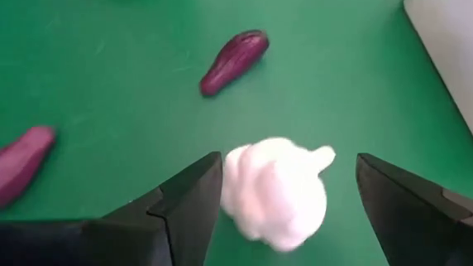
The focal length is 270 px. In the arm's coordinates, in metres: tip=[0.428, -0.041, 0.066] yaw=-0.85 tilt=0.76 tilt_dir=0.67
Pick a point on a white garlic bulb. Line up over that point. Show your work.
White garlic bulb: pixel (277, 191)
Where the gripper would land: (288, 169)
Error right in the image ≈ -0.004 m
Error up in the image ≈ -0.009 m
Image right, in the arm's axes = (cos(yaw), sin(yaw)) = (cos(-0.85), sin(-0.85)) = (0.660, -0.751)
Image up, in the arm's axes = (-sin(yaw), cos(yaw)) = (0.751, 0.660)
Move = error right · image right + error up · image up = -0.004 · (0.660, -0.751) + (-0.009) · (0.751, 0.660) = (-0.009, -0.003) m
Target = tip + move = (0.428, -0.041) + (-0.009, -0.003) = (0.419, -0.044) m
Distance to move = √((-0.009)² + (-0.003)²) = 0.009 m
Lined up before moving (within 0.02 m)? 0.009 < 0.02, so yes
